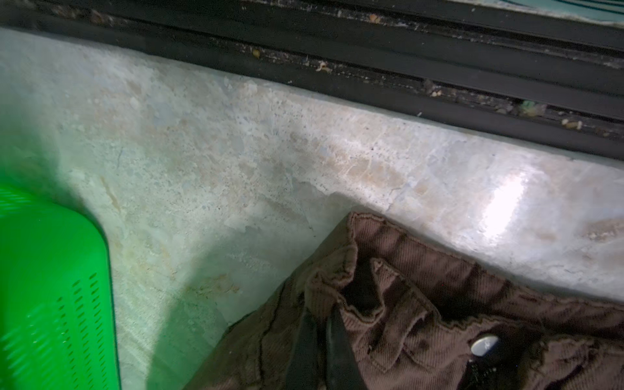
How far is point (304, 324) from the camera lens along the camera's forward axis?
83 millimetres

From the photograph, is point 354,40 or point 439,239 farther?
point 354,40

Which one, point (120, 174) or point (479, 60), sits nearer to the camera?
point (479, 60)

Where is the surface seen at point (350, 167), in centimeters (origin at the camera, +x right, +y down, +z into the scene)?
(1.8, -1.4, 13.0)

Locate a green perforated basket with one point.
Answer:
(50, 287)

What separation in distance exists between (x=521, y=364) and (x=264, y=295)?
0.16 meters

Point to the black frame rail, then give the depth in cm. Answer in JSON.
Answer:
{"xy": [405, 67], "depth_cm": 13.1}

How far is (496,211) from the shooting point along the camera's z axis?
120mm

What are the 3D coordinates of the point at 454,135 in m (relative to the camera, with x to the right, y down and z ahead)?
(0.070, -0.028, 0.115)

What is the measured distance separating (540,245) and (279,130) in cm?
15.9

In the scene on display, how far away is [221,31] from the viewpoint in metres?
0.15

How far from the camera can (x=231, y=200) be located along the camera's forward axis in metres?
0.15

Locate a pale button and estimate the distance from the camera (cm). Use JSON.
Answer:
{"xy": [484, 344], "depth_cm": 12.9}

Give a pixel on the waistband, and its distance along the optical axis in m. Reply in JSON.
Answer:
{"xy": [405, 270], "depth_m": 0.134}

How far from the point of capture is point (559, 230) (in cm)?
11.6

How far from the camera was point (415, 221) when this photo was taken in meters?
0.13

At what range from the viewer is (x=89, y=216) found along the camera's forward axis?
18.8cm

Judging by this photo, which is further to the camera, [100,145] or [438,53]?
[100,145]

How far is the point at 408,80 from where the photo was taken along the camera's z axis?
13.6 cm

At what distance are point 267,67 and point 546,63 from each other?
17.3 centimetres

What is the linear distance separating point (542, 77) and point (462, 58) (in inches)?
1.82
